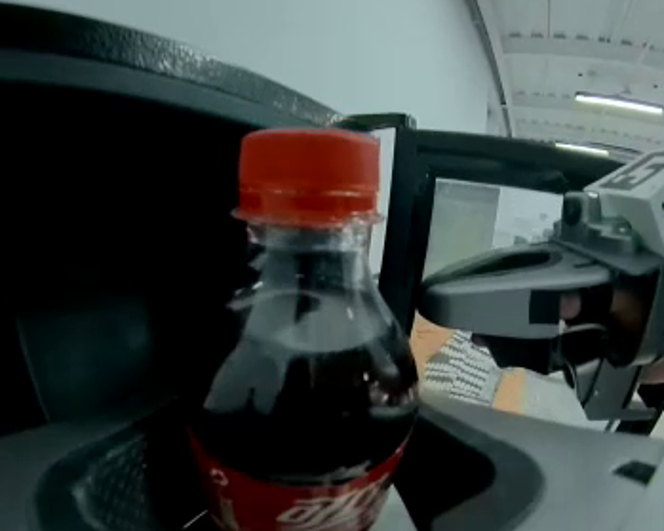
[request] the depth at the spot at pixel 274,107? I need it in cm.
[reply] 16.9 centimetres
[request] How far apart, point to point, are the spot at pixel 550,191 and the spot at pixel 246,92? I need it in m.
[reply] 0.291 metres
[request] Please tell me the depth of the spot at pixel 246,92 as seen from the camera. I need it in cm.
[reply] 14.7 centimetres
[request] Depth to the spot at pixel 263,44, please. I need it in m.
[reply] 0.490 metres
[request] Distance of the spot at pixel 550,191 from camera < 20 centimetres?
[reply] no
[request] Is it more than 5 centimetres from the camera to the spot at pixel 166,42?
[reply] yes
